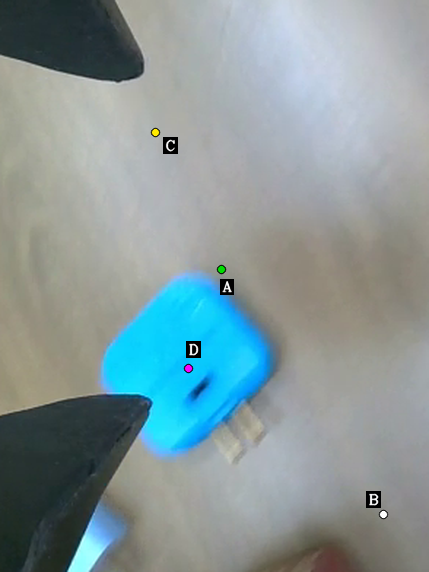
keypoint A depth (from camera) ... 257 mm.
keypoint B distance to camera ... 235 mm.
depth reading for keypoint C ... 268 mm.
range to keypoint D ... 243 mm.
